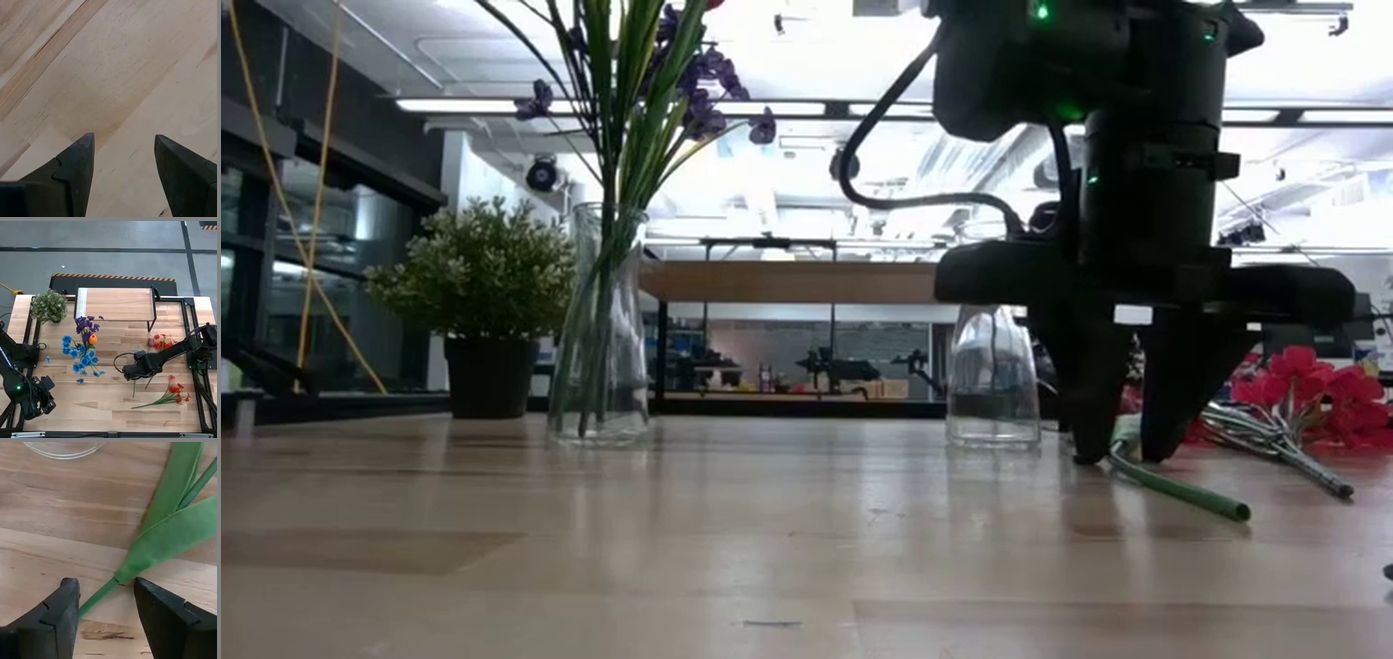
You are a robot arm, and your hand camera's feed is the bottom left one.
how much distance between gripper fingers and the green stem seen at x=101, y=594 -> 0.02 meters.
